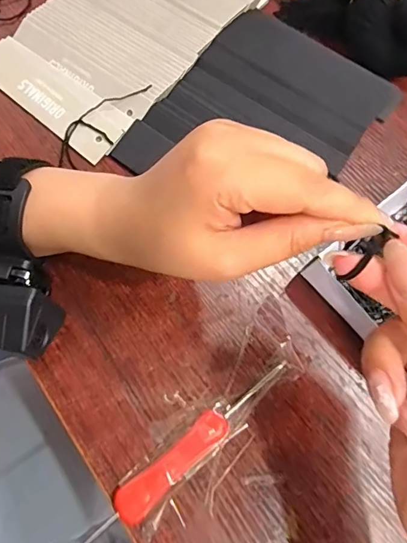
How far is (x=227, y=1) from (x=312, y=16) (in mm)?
80

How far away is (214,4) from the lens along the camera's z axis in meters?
0.321

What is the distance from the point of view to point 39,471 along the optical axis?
1.135 feet

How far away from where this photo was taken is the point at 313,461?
0.850ft

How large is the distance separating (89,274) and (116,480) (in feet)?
0.346

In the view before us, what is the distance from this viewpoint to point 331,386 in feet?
0.889

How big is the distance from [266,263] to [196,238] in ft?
0.098

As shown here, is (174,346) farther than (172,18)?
No

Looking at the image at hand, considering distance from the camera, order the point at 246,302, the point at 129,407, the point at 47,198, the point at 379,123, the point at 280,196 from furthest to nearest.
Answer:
the point at 379,123 → the point at 246,302 → the point at 129,407 → the point at 47,198 → the point at 280,196

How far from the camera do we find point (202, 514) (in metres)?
0.240

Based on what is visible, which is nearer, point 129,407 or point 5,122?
point 129,407

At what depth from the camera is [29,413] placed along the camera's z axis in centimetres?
36.9

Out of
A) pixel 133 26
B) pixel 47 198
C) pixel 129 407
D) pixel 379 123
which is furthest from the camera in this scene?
pixel 379 123

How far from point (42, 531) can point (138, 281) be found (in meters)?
0.216

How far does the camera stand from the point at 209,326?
27.0 cm

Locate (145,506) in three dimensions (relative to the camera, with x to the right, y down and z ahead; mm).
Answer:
(-29, 107, 232)

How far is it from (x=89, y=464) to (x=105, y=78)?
24.2 centimetres

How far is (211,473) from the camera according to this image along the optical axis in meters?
0.245

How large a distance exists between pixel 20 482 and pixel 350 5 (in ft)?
1.424

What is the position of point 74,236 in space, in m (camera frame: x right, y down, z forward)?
(-0.060, -0.017, 0.201)

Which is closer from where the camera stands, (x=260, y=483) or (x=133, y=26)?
(x=260, y=483)

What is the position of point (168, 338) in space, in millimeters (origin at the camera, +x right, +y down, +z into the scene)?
(-22, 36, 264)

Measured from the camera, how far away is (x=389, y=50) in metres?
0.331
